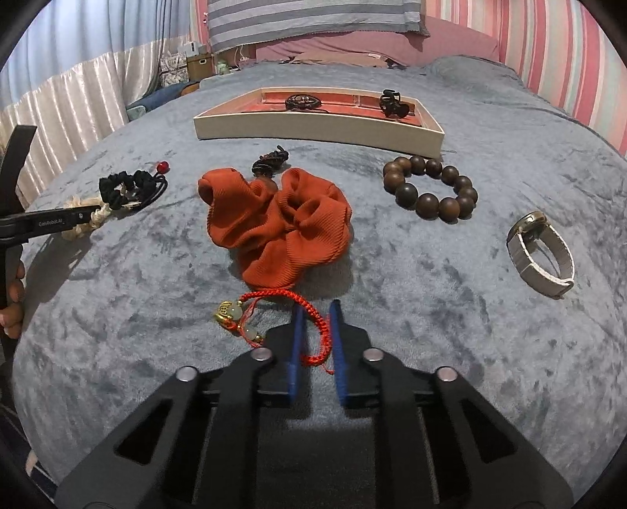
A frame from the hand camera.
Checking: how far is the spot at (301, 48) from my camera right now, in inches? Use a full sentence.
From where the picture was taken, the spot at (301, 48) is about 55.1 inches away.
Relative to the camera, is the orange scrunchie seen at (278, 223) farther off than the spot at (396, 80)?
No
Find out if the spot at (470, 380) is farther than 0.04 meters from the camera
Yes
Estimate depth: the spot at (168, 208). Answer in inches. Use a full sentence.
The spot at (168, 208) has a depth from the camera of 7.3 inches.
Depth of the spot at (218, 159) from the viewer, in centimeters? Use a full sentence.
The camera is separated from the spot at (218, 159) by 24.4 centimeters.
